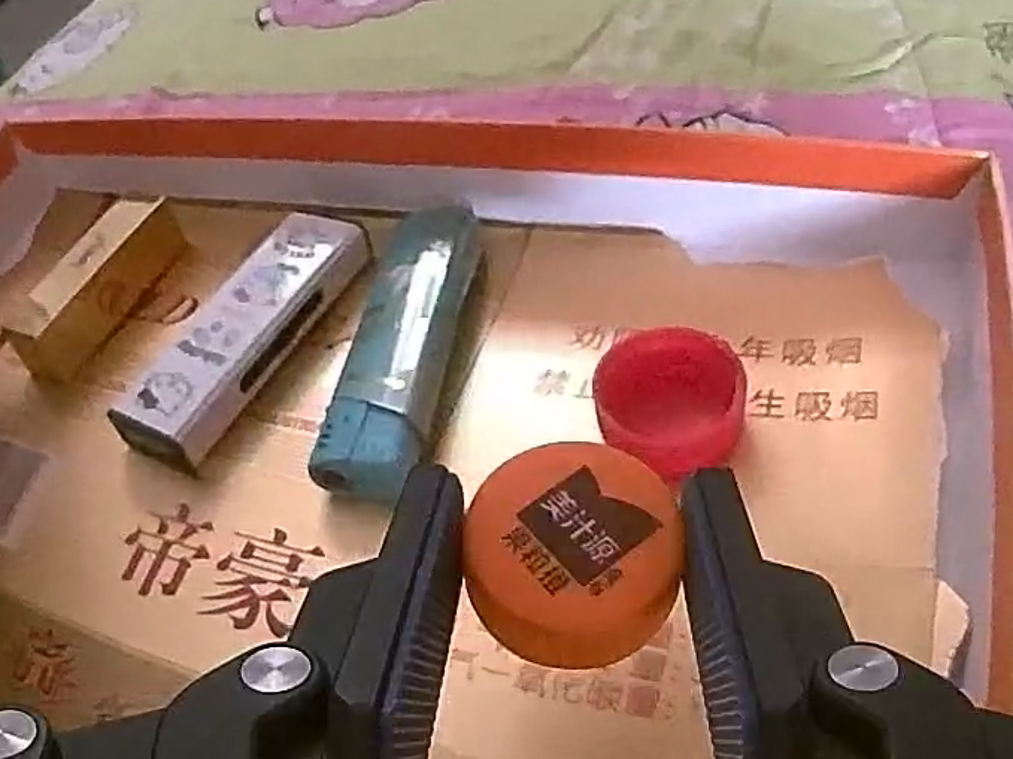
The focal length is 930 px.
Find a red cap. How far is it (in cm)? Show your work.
Location: (666, 388)
Opposite edges: (594, 403), (745, 403)
Apparent size = 745 - 594 = 151 px
True size ≈ 3.0 cm
Depth = focal length × true size / apparent size = 930 × 3.0 / 151 = 18.5 cm
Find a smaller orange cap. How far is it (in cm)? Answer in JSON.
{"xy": [575, 542], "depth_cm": 11.4}
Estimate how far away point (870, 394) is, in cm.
18.2
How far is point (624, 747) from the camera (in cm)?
14.0
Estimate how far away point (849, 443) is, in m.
0.175
